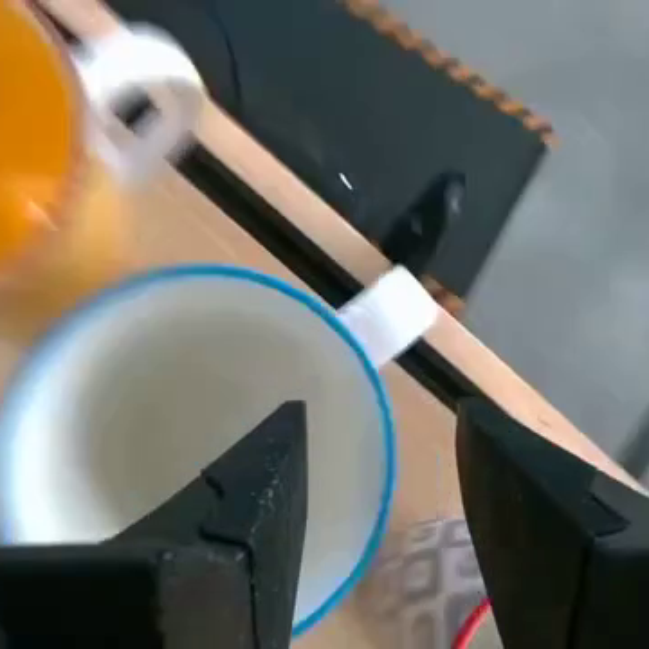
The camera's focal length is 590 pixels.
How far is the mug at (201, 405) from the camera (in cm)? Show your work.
Real size ≈ 8.2 cm
Endpoints: (31, 353), (393, 465)
Apparent size = sqrt((393 - 31)^2 + (465 - 353)^2) = 379 px
Distance from the camera = focal length * real size / apparent size = 590 * 8.2 / 379 = 12.8 cm
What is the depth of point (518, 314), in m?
1.186
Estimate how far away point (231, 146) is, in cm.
27.5
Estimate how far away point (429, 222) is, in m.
0.256
